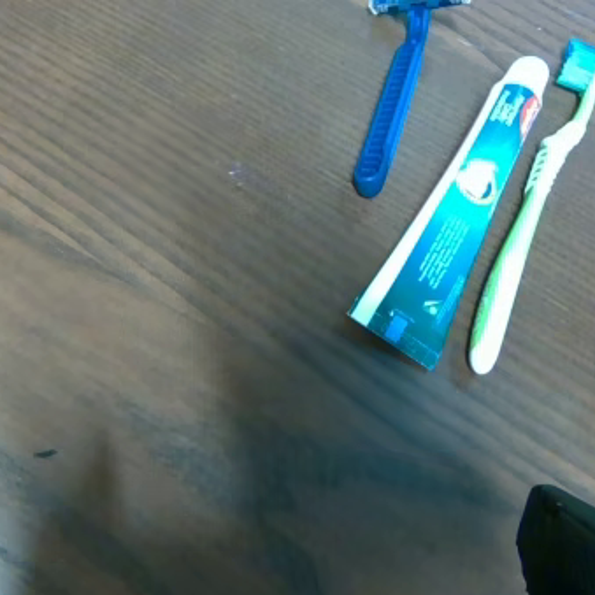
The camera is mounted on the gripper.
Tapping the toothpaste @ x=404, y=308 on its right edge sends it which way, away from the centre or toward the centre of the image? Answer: Toward the centre
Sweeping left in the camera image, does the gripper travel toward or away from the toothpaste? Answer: Away from
